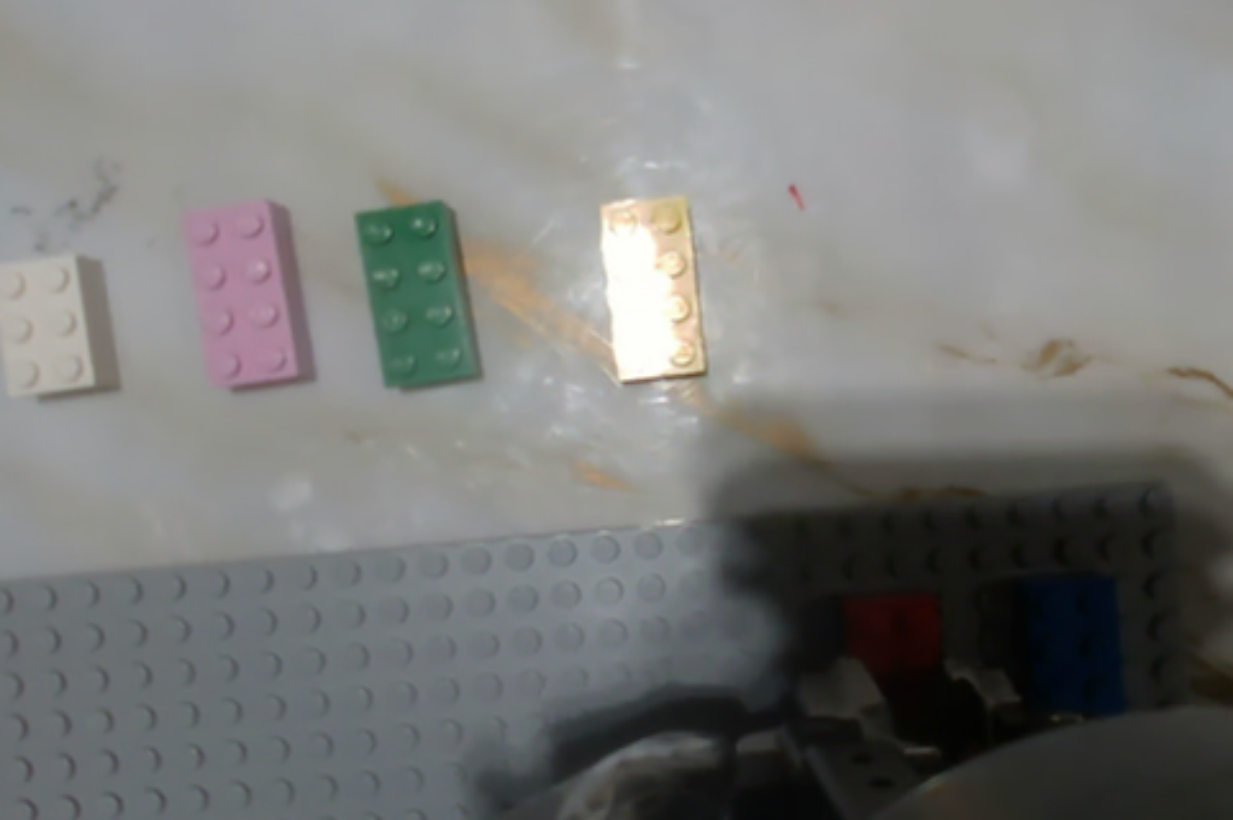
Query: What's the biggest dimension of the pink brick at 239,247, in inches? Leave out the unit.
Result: 1.3
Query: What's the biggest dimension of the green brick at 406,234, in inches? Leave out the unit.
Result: 1.2
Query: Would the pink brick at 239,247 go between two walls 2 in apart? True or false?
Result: True
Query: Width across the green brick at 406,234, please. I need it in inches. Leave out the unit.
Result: 0.7
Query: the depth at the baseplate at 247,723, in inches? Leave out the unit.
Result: 8.6
